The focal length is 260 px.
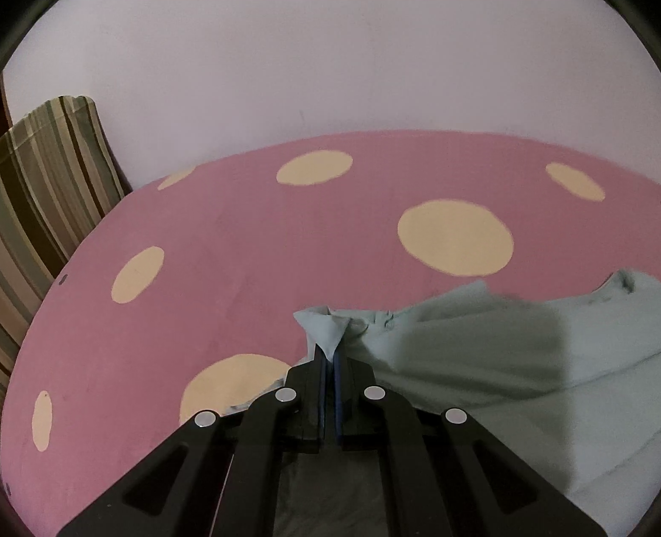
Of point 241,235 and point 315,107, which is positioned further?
point 315,107

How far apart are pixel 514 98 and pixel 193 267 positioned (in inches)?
21.85

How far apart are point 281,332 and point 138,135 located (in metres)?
0.719

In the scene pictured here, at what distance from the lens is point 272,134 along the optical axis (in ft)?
1.559

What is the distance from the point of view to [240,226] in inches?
10.93

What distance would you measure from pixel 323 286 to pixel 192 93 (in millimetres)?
533

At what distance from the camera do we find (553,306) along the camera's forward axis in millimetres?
124

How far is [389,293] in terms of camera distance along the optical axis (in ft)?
0.592

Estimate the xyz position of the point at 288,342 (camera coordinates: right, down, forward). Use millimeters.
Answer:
(-28, 49, 170)

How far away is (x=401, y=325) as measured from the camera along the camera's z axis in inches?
5.54

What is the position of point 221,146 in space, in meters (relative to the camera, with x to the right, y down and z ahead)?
(-0.244, -0.276, 0.514)

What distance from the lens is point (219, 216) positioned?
0.306 meters

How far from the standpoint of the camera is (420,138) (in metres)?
0.350

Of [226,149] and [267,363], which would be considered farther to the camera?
[226,149]

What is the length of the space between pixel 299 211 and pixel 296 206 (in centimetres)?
1.0

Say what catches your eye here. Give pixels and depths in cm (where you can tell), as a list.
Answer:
- striped cushion [39,198]
- pale wall [327,58]: 34.3 cm
- pale green garment [518,355]: 11.6 cm

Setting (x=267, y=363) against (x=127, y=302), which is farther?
(x=127, y=302)

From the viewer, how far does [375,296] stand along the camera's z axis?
18.1 cm
